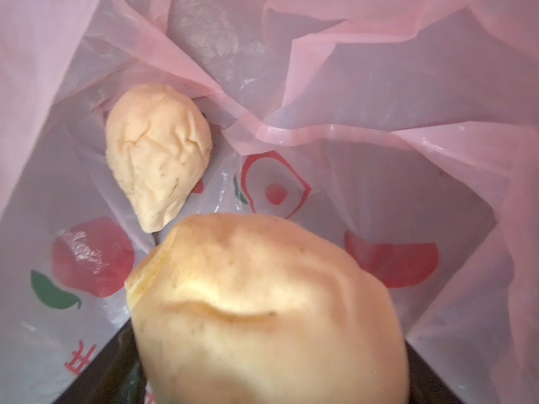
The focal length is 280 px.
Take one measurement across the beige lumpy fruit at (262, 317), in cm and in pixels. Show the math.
Actual size ≈ 7.1 cm
Endpoints: (132, 317), (397, 317)
Size in pixels = 397 - 132 = 265 px
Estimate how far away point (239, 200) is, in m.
0.205
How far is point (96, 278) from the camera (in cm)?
20.5
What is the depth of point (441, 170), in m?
0.194
